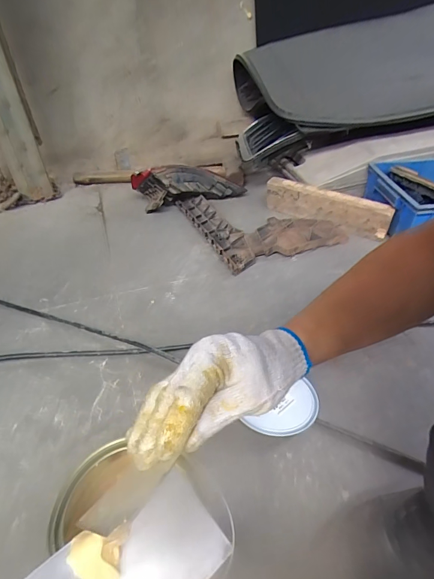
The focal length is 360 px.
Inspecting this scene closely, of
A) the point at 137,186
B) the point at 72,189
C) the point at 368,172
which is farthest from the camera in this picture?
the point at 72,189

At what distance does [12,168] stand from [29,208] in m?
0.170

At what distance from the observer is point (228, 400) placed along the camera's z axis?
293 millimetres

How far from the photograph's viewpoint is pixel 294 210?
43.47 inches

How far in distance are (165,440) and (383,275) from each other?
0.837 ft

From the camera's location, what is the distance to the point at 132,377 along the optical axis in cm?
68.3

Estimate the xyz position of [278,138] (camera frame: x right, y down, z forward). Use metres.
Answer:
(0.186, -0.459, 1.104)

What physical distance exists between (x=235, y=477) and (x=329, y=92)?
1122mm

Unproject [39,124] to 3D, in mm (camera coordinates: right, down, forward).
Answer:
(-646, -603, 1328)

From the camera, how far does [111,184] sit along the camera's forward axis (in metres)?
1.375

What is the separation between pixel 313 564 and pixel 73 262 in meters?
0.783

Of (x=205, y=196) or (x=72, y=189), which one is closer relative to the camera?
(x=205, y=196)

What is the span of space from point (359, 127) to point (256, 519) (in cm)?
104.2

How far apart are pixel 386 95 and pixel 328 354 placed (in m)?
1.041

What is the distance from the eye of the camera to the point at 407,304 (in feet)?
1.219

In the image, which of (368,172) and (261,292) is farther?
(368,172)

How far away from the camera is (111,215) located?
1186 mm

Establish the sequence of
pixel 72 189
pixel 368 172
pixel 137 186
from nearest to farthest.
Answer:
pixel 368 172 → pixel 137 186 → pixel 72 189

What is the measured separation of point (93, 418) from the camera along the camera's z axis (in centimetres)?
61.8

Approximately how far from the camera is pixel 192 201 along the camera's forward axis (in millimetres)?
1164

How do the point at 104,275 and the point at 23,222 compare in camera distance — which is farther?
the point at 23,222

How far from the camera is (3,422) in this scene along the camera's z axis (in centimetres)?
61.2

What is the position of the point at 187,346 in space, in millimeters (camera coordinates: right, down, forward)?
(-58, 114, 730)
